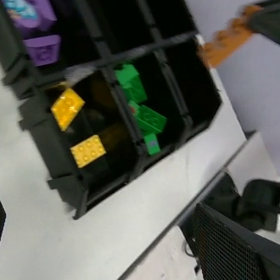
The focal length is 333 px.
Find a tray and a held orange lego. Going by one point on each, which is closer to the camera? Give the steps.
Tray: at (28, 124), depth ≈ 42.9 cm
Held orange lego: at (226, 41), depth ≈ 28.8 cm
Comparison: 28.8 < 42.9
Closer to the camera: held orange lego
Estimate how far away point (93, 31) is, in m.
0.44
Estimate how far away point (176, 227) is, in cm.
59.8
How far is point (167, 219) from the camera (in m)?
0.59
